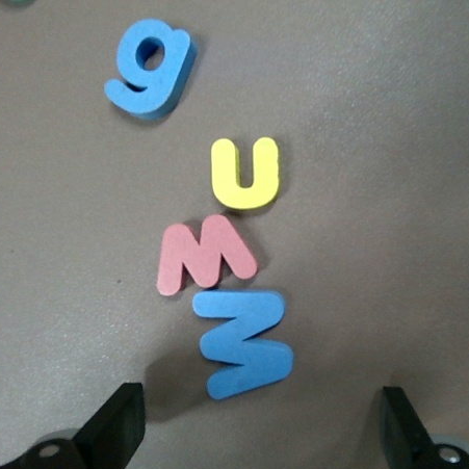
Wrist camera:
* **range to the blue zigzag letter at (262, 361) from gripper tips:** 4 centimetres.
